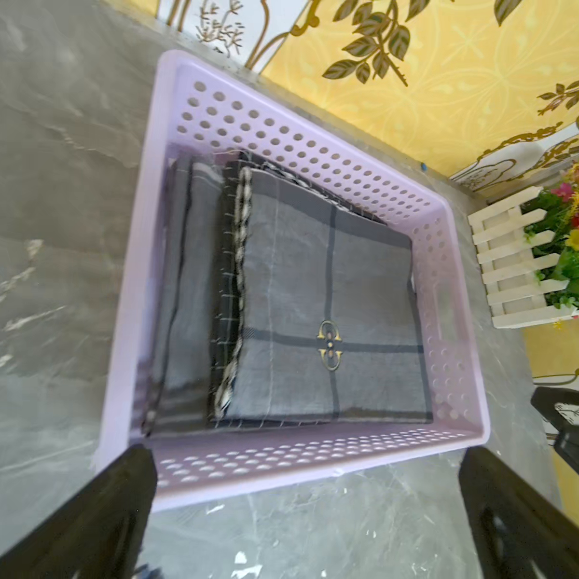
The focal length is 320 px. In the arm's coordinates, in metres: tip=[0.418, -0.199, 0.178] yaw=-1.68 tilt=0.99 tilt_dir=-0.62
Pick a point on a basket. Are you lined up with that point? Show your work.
Basket: at (288, 466)
Where the gripper would land if lowered vertically: (163, 434)
Offset right in the picture: about 0.062 m
Offset up in the picture: about -0.017 m
Picture right, in the arm's axes = (cos(yaw), sin(yaw)) = (cos(-1.68), sin(-1.68)) = (-0.109, -0.994)
Picture up, in the arm's axes = (-sin(yaw), cos(yaw)) = (0.994, -0.109)
Move = offset right * picture right + offset up * picture up = 0.062 * (-0.109, -0.994) + (-0.017) * (0.994, -0.109) = (-0.024, -0.060) m
Target = tip + move = (0.418, -0.199) + (-0.024, -0.060) = (0.394, -0.259) m
Length of the move = sqrt((-0.024)^2 + (-0.060)^2) = 0.065 m
Lined up (within 0.02 m)? 0.065 >= 0.02, so no
